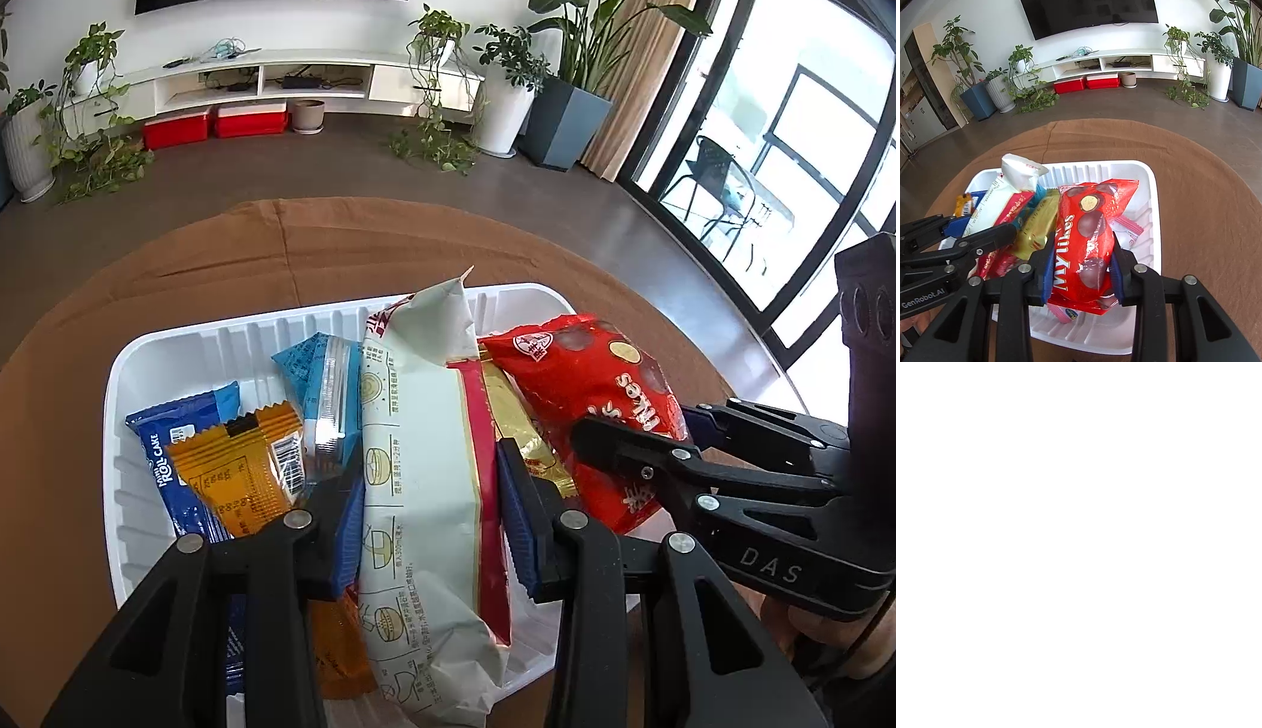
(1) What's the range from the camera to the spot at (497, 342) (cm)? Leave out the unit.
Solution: 15.8
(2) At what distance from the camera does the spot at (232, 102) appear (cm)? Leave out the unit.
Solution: 114.0
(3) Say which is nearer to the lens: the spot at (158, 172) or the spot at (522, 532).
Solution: spot at (522, 532)
